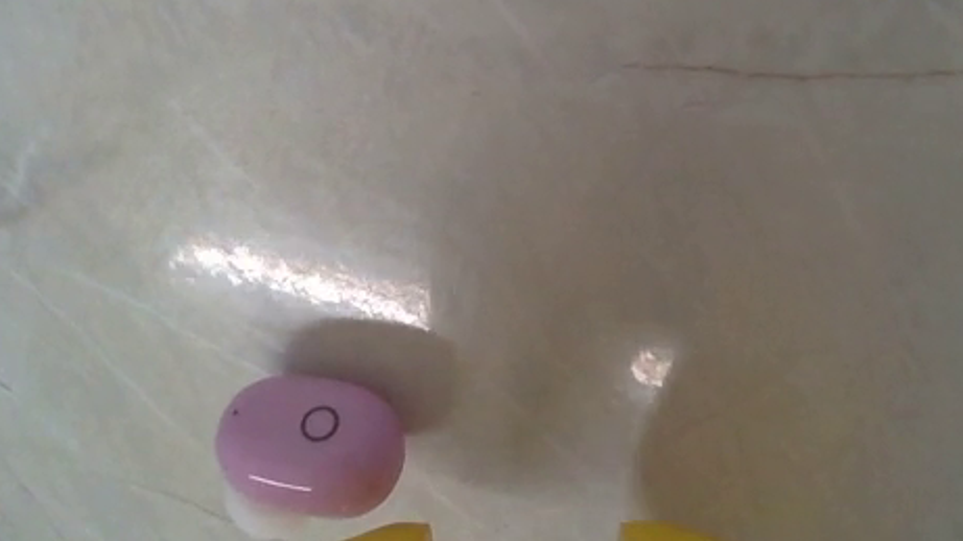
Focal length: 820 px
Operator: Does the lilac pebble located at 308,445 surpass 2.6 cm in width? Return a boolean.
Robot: false
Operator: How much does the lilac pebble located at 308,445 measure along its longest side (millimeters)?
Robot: 22 mm
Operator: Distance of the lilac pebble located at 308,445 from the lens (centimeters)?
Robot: 9.2 cm
